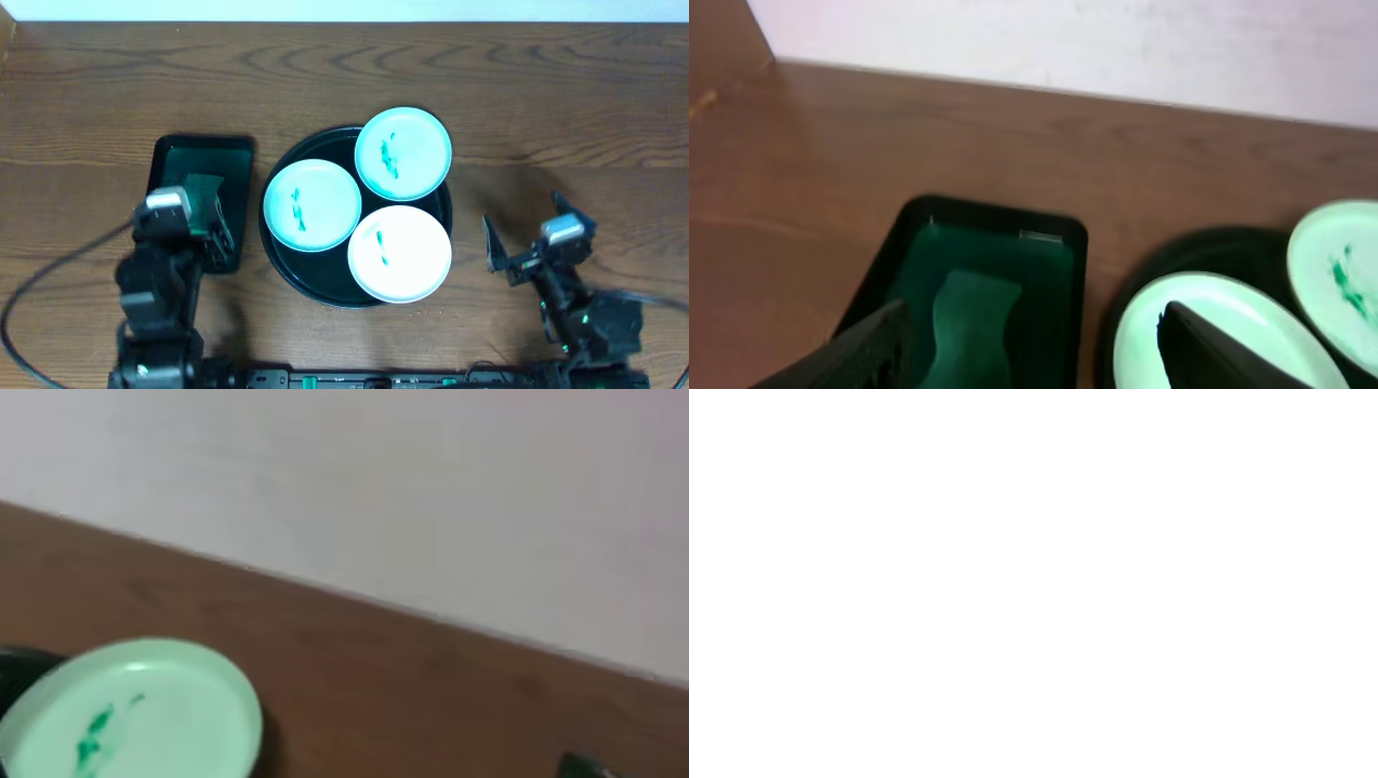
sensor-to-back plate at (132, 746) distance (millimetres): 366
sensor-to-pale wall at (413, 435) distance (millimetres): 564
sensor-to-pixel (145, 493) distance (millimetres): 651
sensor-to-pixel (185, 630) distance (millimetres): 538
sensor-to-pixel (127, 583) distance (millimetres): 593
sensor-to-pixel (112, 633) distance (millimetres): 508
